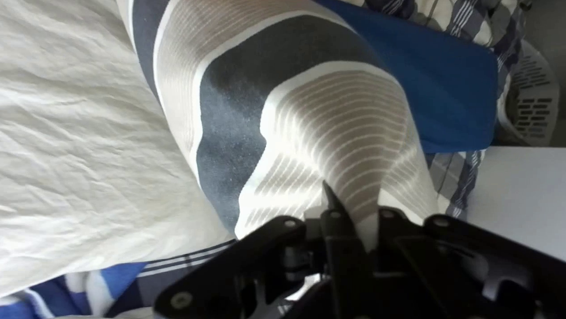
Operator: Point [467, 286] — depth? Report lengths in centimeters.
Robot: Roughly 8.0 centimeters.
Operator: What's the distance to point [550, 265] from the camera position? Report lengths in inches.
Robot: The depth is 3.8 inches.
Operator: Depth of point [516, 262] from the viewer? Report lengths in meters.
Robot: 0.099 meters from the camera.
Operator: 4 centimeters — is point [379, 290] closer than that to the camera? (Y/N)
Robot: N
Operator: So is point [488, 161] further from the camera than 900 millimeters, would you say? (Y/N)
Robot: Y
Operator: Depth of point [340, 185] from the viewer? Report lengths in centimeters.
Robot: It's 14.1 centimeters away.
